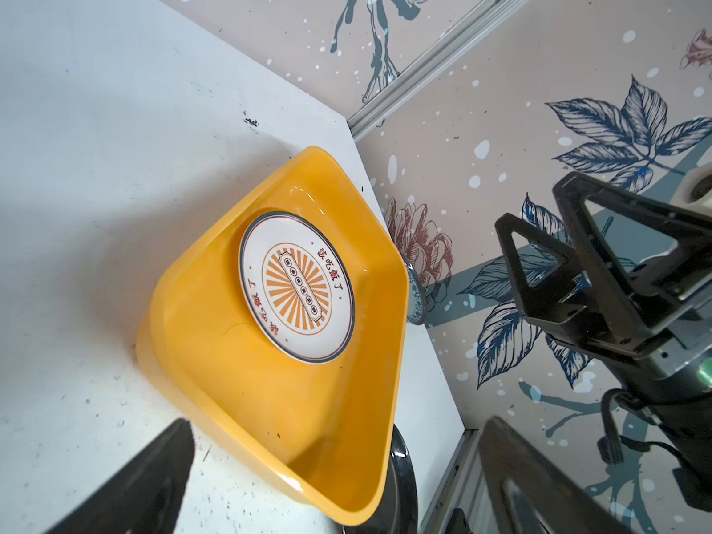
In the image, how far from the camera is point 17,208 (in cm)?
18.7

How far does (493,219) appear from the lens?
0.626m

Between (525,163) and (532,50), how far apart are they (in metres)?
0.198

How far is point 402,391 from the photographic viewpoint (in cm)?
48.8

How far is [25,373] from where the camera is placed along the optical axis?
6.50 inches

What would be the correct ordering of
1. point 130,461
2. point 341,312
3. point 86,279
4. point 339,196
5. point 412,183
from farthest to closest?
point 412,183 > point 339,196 > point 341,312 > point 86,279 > point 130,461

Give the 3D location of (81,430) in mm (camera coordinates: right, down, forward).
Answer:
(-171, 95, 176)

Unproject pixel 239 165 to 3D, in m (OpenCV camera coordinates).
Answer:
(-0.150, -0.122, 0.373)

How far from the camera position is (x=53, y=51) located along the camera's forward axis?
24.0cm

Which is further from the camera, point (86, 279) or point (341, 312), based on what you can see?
point (341, 312)

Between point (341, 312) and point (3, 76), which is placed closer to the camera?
point (3, 76)

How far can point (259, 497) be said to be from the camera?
9.84 inches

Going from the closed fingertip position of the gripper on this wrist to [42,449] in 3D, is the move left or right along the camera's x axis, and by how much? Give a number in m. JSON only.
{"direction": "left", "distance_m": 0.173}

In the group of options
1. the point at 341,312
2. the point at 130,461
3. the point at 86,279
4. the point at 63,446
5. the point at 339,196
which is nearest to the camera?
the point at 130,461

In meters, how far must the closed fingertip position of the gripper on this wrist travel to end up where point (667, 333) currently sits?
0.175

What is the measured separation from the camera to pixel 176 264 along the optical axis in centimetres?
18.9

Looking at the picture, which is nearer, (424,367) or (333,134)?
(424,367)

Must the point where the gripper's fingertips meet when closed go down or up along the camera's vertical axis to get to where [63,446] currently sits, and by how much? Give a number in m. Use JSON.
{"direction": "down", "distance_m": 0.051}

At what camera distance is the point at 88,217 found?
0.717 ft

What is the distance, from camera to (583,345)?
21.3 cm

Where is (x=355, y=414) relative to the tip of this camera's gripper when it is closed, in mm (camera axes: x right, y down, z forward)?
(5, 102, 236)

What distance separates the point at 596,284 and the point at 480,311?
0.516 m

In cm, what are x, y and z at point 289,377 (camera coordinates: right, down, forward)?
(-7.1, 10.9, 31.6)

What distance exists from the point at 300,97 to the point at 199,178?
0.353 meters

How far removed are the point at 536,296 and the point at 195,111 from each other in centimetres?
40.6

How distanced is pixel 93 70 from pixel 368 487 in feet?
1.428

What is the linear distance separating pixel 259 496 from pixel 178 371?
0.150 metres
